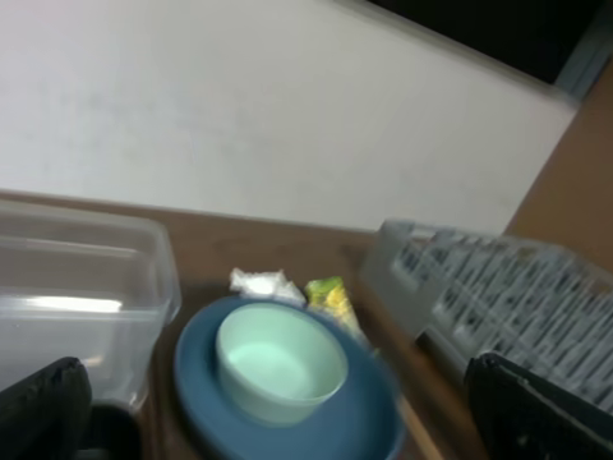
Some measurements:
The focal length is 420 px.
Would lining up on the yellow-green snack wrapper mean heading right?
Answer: yes
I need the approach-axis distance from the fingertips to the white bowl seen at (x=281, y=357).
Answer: The fingertips would draw level with the white bowl after a forward move of 254 mm.
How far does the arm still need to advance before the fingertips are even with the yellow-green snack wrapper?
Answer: Projected onto the approach axis, the distance from the fingertips to the yellow-green snack wrapper comes to 362 mm.
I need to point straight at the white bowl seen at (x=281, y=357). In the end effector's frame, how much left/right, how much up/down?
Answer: The sideways and vertical offset from the gripper's axis to the white bowl seen at (x=281, y=357) is 6 mm to the right and 231 mm down.
